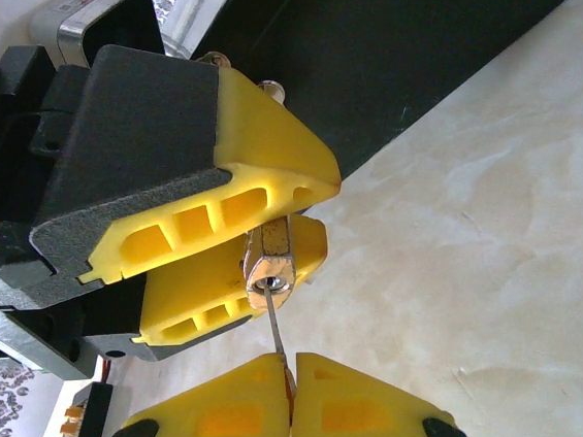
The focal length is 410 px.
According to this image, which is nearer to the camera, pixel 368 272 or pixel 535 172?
pixel 535 172

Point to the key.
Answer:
(276, 332)

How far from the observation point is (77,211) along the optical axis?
71mm

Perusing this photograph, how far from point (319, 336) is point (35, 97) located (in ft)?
0.414

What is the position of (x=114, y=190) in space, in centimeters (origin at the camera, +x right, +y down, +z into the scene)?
(-3.3, -0.5, 7.5)

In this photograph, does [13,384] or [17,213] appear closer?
[17,213]

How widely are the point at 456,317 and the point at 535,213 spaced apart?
36 mm

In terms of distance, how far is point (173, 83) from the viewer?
3.76 inches

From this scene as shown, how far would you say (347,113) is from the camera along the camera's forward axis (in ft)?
0.534

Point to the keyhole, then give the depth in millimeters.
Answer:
(271, 281), 110 millimeters

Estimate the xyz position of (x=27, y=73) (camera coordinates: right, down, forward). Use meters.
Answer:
(-0.066, -0.036, 0.100)

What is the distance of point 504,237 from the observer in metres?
0.116

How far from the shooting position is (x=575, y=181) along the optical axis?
105 mm

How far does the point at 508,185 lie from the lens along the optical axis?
12.1 cm

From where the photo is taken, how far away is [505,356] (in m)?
0.103

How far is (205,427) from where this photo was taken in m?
0.065

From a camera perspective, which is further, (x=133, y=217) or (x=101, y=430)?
(x=101, y=430)

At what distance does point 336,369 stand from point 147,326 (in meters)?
0.059

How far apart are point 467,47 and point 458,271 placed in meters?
0.076
